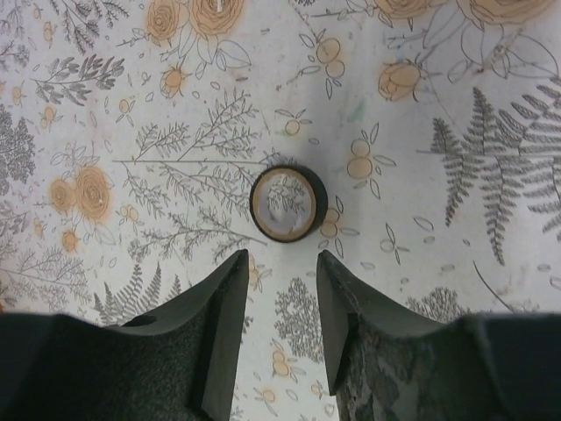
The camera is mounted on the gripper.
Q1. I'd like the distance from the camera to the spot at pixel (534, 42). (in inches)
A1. Somewhere near 5.3 in.

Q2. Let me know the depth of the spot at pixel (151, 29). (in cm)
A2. 21.9 cm from the camera.

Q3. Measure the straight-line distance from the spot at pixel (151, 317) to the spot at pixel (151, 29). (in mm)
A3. Close to 208 mm.

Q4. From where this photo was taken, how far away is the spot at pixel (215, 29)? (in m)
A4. I'd say 0.198 m.

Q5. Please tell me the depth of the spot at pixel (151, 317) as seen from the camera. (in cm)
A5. 7.7 cm or so.

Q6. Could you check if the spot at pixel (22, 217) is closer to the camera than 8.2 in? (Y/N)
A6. N

